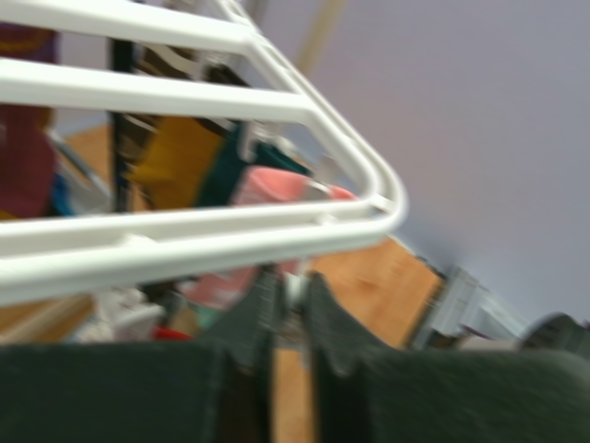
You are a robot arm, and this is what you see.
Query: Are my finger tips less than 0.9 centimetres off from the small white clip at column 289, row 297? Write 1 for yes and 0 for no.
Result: 0
